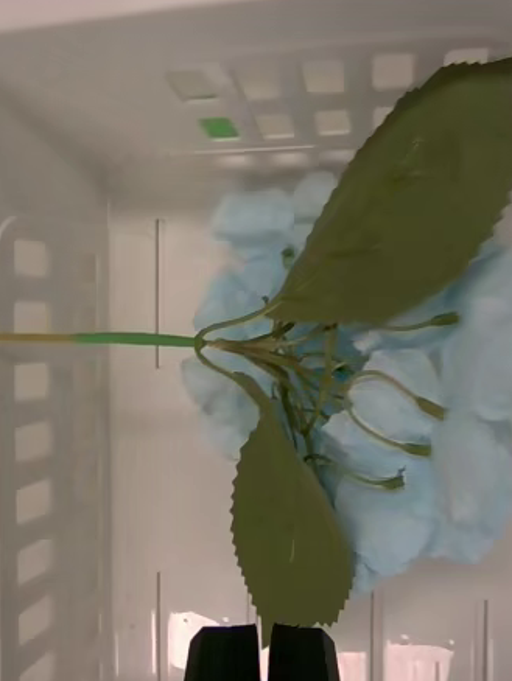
Say which is more distant from the camera: pixel (75,377) or pixel (402,372). Pixel (75,377) is further.
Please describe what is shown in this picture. The picture shows an artificial-looking flower with pale blue petals and two green leaves lying in a white plastic basket with square holes, with the dark tips of a gripper at the bottom edge.
Camera distance of pixel (125,296)? Round it. About 12 inches from the camera.
Does pixel (399,247) appear closer to the camera than pixel (111,230) in this picture? Write 1 for yes and 0 for no. 1
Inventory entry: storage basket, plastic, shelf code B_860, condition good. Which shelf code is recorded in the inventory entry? B_860
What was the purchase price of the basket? The price of the basket cannot be determined from the photo.
Which one is more in the foreground, the blue flower at (441,403) or pixel (312,210)? The blue flower at (441,403) is nearer.
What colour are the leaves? Dark olive green.
